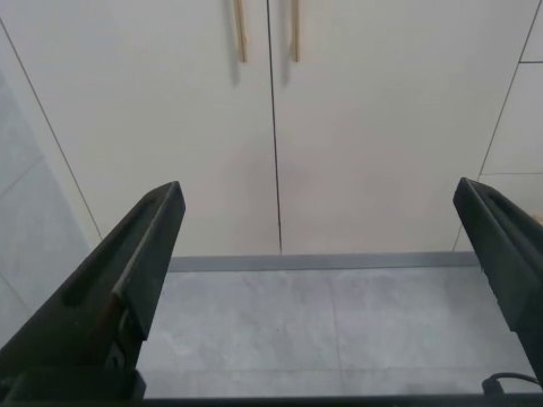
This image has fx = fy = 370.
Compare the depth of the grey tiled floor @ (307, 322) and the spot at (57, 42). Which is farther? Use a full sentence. Of the grey tiled floor @ (307, 322) and the spot at (57, 42), the camera is farther from the grey tiled floor @ (307, 322).
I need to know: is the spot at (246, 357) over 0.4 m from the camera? Yes
